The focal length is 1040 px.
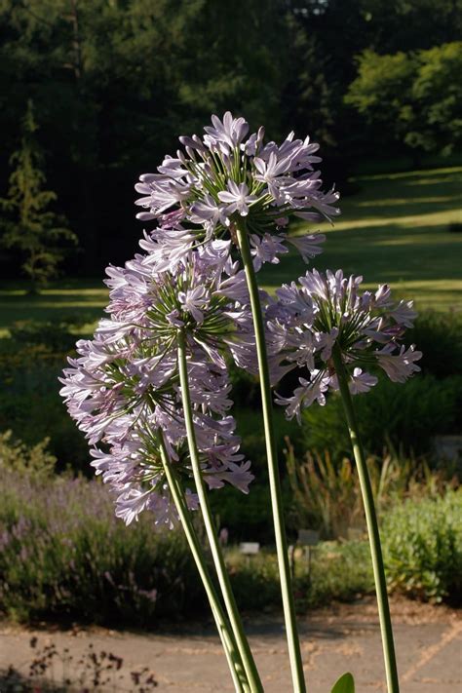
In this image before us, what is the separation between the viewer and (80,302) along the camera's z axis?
74.6ft

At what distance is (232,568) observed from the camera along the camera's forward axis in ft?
16.7

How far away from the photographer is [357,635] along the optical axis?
14.6 feet

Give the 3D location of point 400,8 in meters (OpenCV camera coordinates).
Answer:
(8.60, -17.21, 52.69)

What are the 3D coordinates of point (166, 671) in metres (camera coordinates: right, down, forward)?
(-0.25, 1.26, 4.03)

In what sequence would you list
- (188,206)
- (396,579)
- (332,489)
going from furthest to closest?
(332,489), (396,579), (188,206)

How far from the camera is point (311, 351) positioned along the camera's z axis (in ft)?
3.54

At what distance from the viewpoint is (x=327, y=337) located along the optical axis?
3.54ft

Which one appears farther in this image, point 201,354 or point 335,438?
point 335,438

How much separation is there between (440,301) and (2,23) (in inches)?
542

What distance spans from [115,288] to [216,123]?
21cm

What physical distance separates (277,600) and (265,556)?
617mm

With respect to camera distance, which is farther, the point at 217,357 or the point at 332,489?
the point at 332,489

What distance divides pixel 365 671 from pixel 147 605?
3.51 ft

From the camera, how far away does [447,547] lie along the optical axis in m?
4.88

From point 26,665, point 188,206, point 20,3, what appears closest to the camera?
point 188,206

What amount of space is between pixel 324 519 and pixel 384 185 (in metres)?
43.6

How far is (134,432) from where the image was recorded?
3.94 feet

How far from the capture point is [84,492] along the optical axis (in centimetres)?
521

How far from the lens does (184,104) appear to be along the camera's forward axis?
1048 inches

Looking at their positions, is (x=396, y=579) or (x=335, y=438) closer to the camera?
(x=396, y=579)

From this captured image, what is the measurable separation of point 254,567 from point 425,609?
0.83 m

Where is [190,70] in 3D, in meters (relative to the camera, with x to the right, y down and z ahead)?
(-1.06, -7.25, 27.23)
